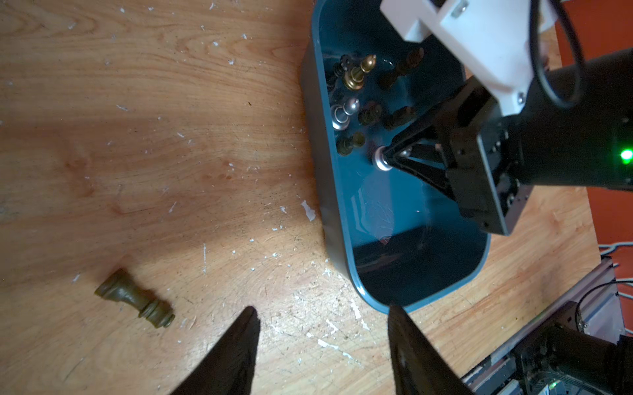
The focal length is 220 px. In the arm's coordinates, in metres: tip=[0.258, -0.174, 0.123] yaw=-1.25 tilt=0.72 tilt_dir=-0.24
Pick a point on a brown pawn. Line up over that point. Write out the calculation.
Brown pawn: at (117, 290)
Where the gripper would land: (268, 268)
Error right in the image ≈ -0.098 m
Error up in the image ≈ -0.002 m
Image right, in the arm's axes = (cos(yaw), sin(yaw)) = (cos(-1.25), sin(-1.25)) = (0.315, -0.949)
Image up, in the arm's axes = (-sin(yaw), cos(yaw)) = (0.949, 0.315)
Move = error right · image right + error up · image up = -0.098 · (0.315, -0.949) + (-0.002) · (0.949, 0.315) = (-0.033, 0.092) m
New position = tip + move = (0.258, -0.174) + (-0.033, 0.092) = (0.225, -0.082) m
Distance to move = √((-0.033)² + 0.092²) = 0.098 m
Lined up already (within 0.02 m)? 0.098 ≥ 0.02, so no
